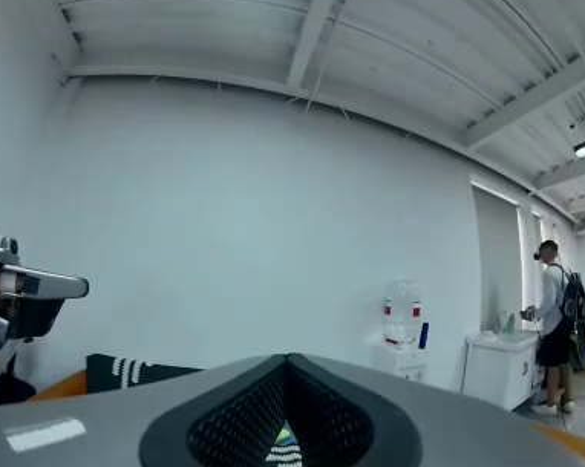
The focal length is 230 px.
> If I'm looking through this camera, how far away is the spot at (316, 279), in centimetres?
157.2 centimetres
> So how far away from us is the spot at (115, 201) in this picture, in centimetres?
134.7 centimetres
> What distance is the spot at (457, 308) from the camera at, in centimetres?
187.2 centimetres
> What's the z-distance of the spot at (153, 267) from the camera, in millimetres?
1327 millimetres
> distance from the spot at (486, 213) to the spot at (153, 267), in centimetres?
351.3 centimetres
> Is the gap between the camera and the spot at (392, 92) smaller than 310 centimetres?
Yes
